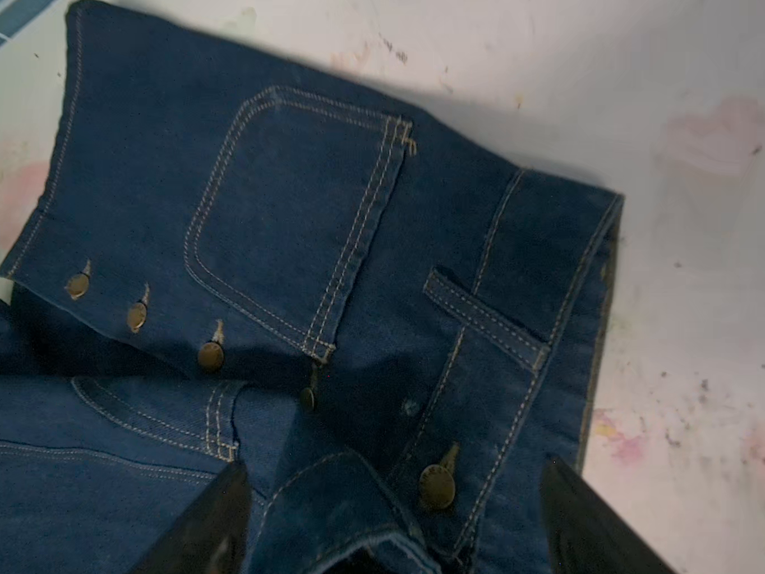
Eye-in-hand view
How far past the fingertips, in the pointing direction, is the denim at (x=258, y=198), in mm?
170 mm
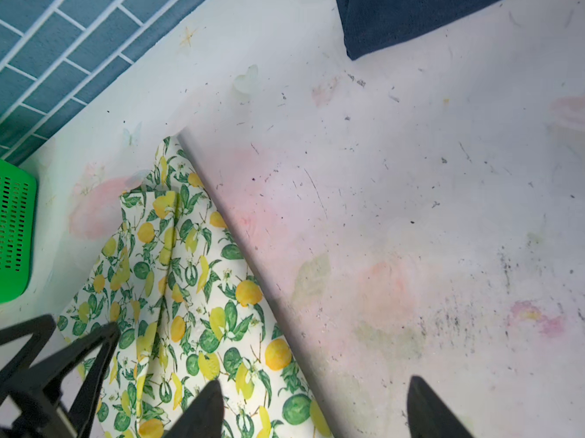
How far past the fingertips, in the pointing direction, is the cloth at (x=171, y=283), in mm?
187 mm
